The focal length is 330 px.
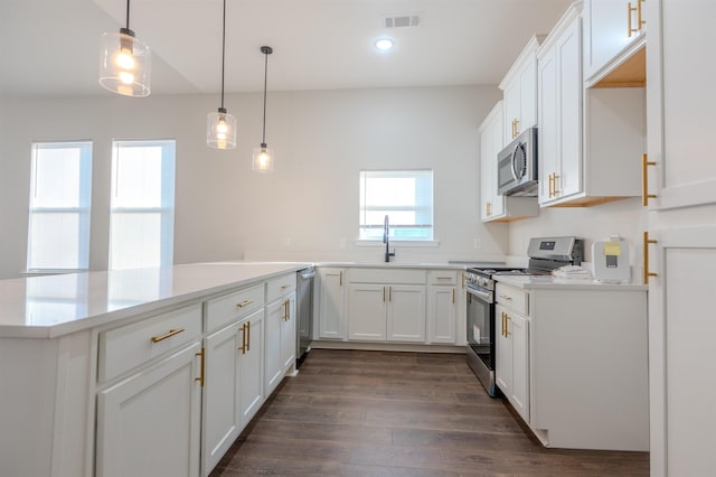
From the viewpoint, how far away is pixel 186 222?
13.9ft

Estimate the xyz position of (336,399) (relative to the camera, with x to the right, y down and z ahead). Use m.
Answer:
(-0.15, 1.13, 2.33)

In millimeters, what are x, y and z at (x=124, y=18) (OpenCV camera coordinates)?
(-2000, -1885, 2848)

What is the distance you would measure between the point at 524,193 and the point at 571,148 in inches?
39.5

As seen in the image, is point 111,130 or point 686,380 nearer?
point 686,380

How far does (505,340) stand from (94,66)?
4887mm

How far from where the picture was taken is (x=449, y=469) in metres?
1.62

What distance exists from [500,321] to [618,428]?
805mm

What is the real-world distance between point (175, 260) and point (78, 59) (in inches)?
93.3

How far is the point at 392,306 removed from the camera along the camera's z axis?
11.1ft

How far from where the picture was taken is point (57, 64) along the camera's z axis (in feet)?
11.8

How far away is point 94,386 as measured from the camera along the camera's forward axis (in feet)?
2.78

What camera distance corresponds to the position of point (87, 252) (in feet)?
14.0

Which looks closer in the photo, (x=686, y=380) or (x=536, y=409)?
(x=686, y=380)

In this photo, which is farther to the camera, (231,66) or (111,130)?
(111,130)

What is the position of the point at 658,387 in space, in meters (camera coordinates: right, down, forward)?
(1.05, 0.52, 1.16)

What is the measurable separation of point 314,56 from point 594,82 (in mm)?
2527

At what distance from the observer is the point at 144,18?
9.29ft

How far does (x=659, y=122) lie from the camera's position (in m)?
1.14

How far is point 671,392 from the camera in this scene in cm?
110

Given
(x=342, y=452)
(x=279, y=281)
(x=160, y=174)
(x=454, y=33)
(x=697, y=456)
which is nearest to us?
(x=697, y=456)

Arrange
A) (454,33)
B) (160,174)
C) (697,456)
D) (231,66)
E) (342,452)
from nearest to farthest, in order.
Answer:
1. (697,456)
2. (342,452)
3. (454,33)
4. (231,66)
5. (160,174)

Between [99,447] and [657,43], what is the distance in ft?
6.96
